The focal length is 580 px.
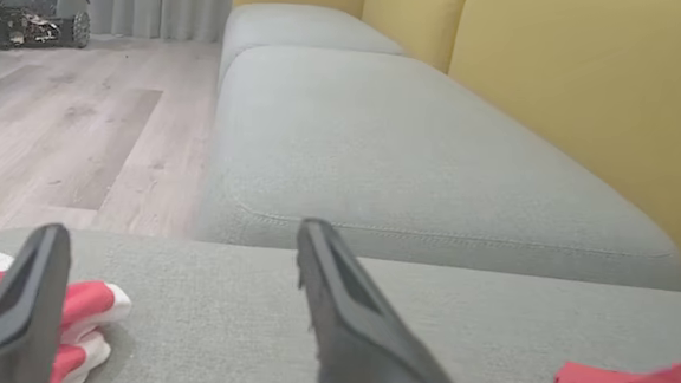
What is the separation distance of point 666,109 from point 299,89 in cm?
56.5

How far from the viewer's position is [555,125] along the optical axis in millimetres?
1169

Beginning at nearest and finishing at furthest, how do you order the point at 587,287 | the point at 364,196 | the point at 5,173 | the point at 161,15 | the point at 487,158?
the point at 587,287, the point at 364,196, the point at 487,158, the point at 5,173, the point at 161,15

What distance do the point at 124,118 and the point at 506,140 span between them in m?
1.42

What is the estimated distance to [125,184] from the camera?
1.48 meters

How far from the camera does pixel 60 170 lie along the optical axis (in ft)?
4.84

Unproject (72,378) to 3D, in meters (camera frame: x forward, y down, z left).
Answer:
(0.293, 0.105, 0.144)

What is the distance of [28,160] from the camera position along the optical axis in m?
1.51

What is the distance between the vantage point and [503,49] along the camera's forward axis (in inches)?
56.26

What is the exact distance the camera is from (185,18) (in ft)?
12.12

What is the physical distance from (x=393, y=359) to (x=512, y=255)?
2.159 ft

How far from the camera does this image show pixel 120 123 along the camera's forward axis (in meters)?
1.94

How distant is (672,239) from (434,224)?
1.135ft

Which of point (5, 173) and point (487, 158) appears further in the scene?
point (5, 173)

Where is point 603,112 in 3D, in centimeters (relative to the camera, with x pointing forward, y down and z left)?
(103.9, -12.4, -40.0)

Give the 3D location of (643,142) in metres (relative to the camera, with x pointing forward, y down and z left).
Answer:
(0.937, -0.069, -0.412)

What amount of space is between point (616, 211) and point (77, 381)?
27.86 inches

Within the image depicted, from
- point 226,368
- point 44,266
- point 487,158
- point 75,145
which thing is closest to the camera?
point 44,266

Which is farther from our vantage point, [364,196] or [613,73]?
[613,73]

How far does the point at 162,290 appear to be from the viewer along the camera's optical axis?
0.41 metres

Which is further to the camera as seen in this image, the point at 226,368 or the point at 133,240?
the point at 133,240

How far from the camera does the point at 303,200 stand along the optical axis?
693mm

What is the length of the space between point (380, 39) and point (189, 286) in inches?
68.45
